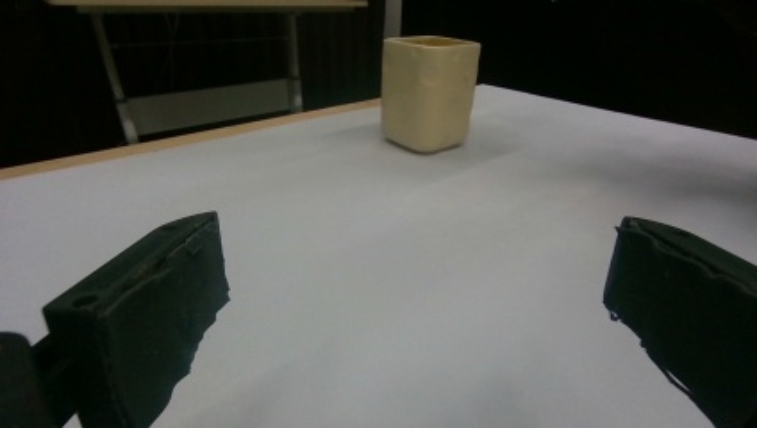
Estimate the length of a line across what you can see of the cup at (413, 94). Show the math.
True size ≈ 10.1 cm
Edge pixels: (380, 93), (473, 97)
Size in pixels = √((473 - 380)² + (97 - 93)²) = 93 px
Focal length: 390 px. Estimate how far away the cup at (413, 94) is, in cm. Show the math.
Distance = focal length · true size / size in pixels = 390 · 10.1 / 93 = 42.4 cm
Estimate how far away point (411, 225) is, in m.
0.298
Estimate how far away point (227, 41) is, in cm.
181.7
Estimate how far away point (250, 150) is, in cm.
42.8
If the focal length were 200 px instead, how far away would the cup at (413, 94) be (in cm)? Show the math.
Distance = focal length · true size / size in pixels = 200 · 10.1 / 93 = 21.7 cm
